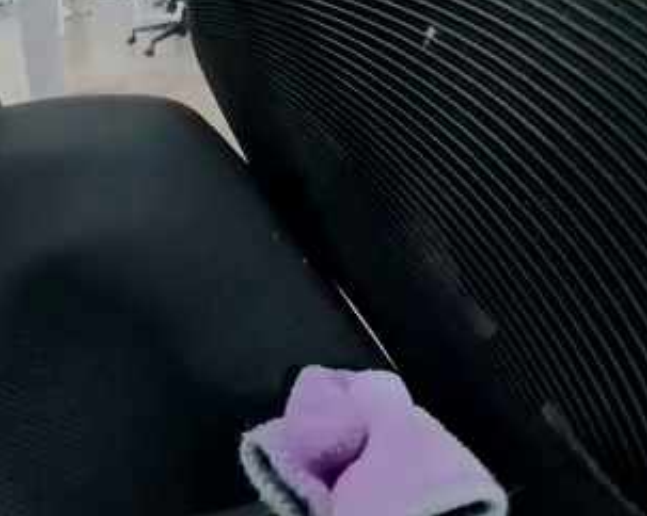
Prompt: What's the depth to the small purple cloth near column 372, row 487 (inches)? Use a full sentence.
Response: From the lens, the small purple cloth near column 372, row 487 is about 2.8 in away.

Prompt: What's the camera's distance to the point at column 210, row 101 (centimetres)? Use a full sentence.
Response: The distance between the lens and the point at column 210, row 101 is 138.1 cm.

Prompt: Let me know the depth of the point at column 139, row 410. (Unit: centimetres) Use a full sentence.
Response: The estimated depth of the point at column 139, row 410 from the camera is 10.2 cm.

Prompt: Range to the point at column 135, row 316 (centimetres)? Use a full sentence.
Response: The point at column 135, row 316 sits 12.8 cm from the camera.

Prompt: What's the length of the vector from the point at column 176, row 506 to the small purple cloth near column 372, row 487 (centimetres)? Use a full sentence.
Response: As the crow flies, the point at column 176, row 506 to the small purple cloth near column 372, row 487 is 7.1 cm.

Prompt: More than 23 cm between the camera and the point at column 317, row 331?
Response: no

